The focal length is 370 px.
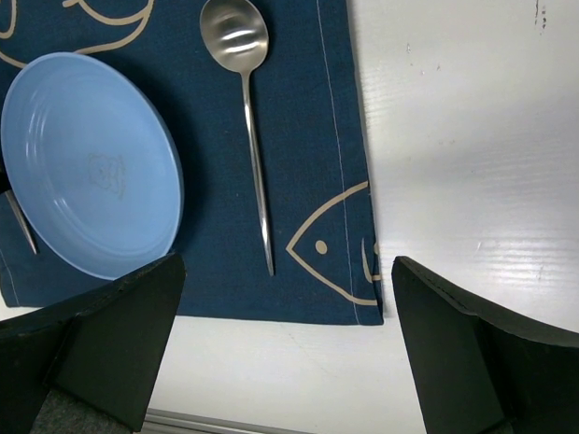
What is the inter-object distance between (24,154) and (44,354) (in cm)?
36.5

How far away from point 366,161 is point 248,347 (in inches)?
8.45

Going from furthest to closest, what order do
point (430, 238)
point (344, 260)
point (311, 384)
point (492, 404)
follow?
point (311, 384)
point (344, 260)
point (430, 238)
point (492, 404)

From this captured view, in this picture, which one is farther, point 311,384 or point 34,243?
point 34,243

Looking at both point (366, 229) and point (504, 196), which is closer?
point (504, 196)

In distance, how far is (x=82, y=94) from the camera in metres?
0.323

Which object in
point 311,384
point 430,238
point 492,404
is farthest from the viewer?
point 311,384

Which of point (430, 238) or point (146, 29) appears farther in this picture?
point (146, 29)

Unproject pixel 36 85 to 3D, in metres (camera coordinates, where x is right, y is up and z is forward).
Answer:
(-0.221, 0.116, 0.325)

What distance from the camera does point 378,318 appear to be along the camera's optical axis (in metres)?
0.287

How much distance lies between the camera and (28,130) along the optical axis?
35.1cm

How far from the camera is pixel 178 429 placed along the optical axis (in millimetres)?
441

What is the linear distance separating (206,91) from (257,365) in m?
0.257

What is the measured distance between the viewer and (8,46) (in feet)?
1.121

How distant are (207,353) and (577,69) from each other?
0.379 m

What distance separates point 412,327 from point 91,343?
0.095 m

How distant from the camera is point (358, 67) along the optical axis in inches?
9.49

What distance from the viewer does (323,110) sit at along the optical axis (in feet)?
0.843

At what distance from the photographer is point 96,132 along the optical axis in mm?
333

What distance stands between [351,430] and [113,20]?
1.366 feet

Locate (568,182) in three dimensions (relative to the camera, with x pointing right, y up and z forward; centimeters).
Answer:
(17.2, 2.1, 21.8)

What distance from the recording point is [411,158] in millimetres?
247

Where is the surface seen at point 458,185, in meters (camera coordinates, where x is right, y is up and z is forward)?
(0.114, 0.021, 0.242)
